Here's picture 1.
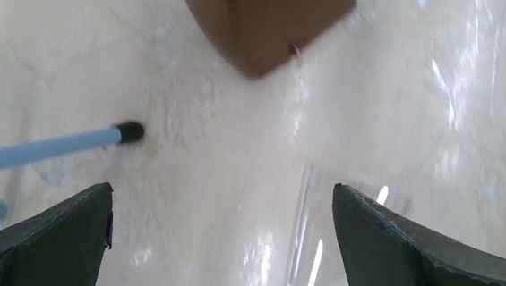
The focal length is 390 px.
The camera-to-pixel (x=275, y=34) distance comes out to 256 mm.
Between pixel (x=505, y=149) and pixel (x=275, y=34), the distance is 191 mm.
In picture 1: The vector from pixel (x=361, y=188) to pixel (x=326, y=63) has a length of 102 mm.
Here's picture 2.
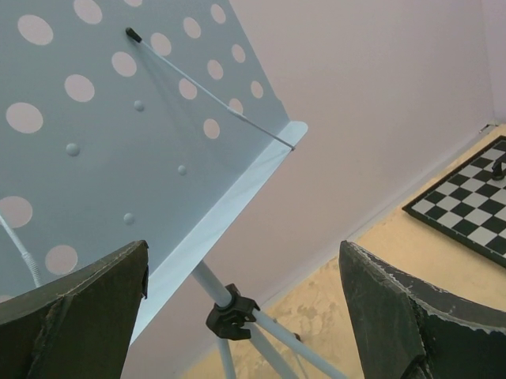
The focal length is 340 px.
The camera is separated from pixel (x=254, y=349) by 689 mm.
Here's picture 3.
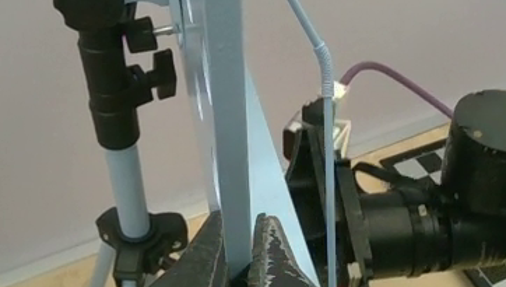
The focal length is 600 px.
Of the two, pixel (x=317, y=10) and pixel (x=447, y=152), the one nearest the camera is pixel (x=447, y=152).
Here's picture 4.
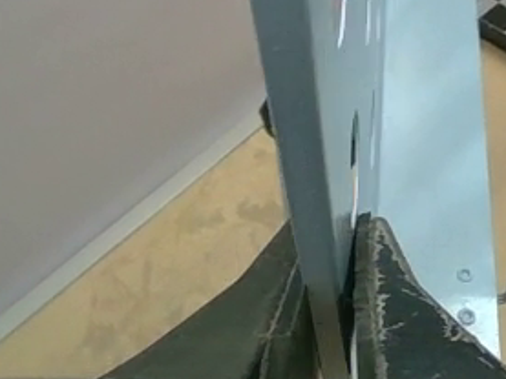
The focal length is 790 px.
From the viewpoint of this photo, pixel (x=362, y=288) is 106 mm away.
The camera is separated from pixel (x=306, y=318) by 117 mm.
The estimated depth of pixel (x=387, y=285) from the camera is 105 mm.
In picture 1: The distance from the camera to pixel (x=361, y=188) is 302 mm.
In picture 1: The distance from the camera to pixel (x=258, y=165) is 313 mm.
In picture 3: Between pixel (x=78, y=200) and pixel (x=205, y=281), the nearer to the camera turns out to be pixel (x=205, y=281).
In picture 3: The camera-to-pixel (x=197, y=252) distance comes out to 112 mm.
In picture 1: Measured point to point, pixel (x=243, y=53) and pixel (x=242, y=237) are 148 mm apart.
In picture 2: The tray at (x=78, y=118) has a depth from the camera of 242 mm.
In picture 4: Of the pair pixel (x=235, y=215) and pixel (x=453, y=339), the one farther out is pixel (x=235, y=215).
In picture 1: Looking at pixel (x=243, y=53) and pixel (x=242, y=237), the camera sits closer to pixel (x=243, y=53).
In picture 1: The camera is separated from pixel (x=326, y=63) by 308 mm.
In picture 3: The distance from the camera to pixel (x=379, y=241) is 368 mm.
